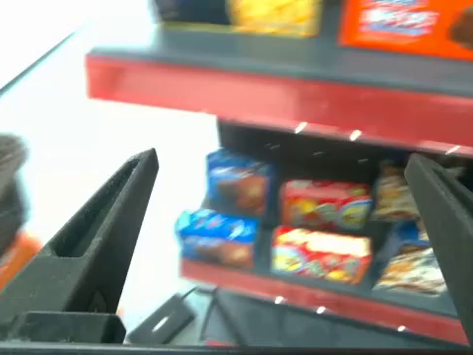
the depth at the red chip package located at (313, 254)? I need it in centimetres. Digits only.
51.1
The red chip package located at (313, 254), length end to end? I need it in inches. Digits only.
6.0
